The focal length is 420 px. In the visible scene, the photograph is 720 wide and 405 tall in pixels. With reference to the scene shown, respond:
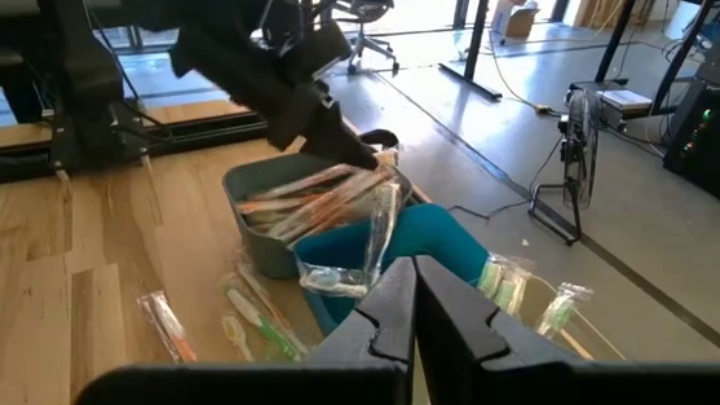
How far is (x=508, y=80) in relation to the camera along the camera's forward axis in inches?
131.48

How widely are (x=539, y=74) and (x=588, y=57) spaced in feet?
3.105

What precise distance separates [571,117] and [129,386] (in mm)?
2040

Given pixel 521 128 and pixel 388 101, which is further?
pixel 388 101

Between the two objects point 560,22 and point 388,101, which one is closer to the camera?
point 388,101

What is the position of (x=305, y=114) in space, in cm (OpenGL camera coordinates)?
(-4.1, 6.8, -32.4)

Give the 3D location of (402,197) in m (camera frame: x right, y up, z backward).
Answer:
(0.052, 0.006, -0.502)

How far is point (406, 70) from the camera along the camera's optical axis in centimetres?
342.0

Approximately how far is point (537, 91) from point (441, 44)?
1099 mm

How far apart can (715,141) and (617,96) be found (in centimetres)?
79.2

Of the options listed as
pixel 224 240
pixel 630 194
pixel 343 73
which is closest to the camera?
pixel 224 240

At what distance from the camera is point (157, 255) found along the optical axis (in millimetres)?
496

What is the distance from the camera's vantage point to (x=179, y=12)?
35.8 cm

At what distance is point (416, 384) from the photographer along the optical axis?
0.359 m

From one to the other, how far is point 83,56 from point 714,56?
121.02 inches

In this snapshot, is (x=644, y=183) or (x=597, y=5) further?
(x=597, y=5)

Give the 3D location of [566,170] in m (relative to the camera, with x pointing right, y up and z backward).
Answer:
(0.908, 0.142, -1.791)

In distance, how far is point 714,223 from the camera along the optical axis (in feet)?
6.621

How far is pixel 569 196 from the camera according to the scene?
1.776 metres

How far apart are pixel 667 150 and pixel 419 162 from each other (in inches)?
60.69

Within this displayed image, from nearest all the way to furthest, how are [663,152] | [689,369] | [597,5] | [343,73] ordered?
1. [689,369]
2. [663,152]
3. [343,73]
4. [597,5]

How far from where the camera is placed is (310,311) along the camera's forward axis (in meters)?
0.440

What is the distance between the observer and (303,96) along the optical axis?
322 millimetres
